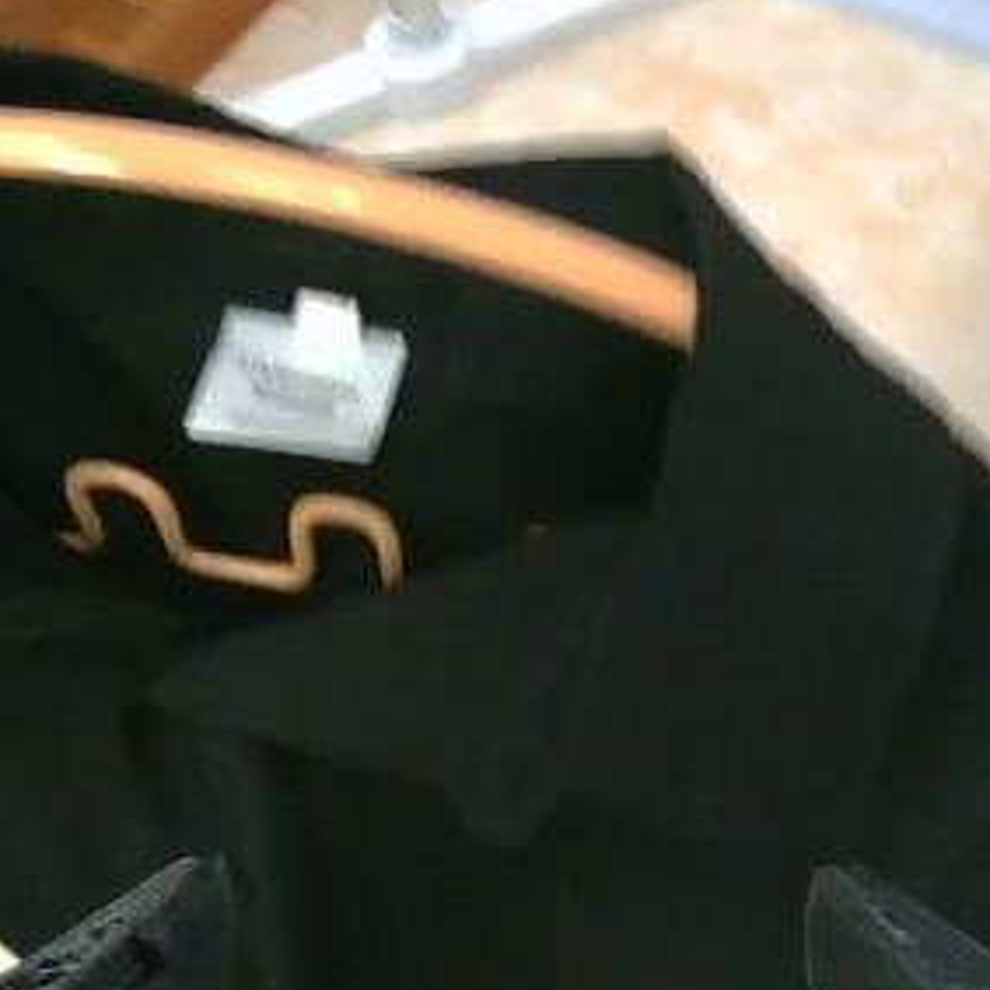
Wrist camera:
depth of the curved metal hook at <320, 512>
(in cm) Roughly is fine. 25 cm
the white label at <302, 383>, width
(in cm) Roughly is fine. 3 cm
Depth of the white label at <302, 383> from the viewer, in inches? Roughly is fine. 9 in
